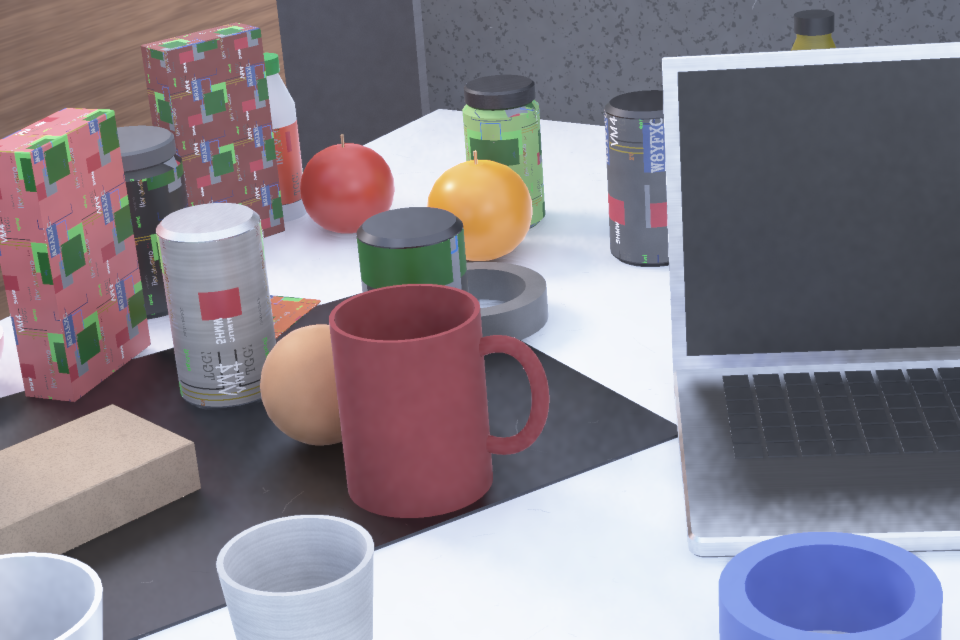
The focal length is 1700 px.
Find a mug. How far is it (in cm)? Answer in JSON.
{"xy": [421, 399], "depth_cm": 92.3}
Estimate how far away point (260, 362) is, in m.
1.09
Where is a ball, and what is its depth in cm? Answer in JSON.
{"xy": [303, 386], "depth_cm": 100.0}
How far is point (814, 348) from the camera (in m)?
1.07
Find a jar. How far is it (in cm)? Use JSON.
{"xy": [506, 130], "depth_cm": 134.0}
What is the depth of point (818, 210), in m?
1.06
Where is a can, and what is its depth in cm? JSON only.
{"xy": [217, 303], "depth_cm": 106.6}
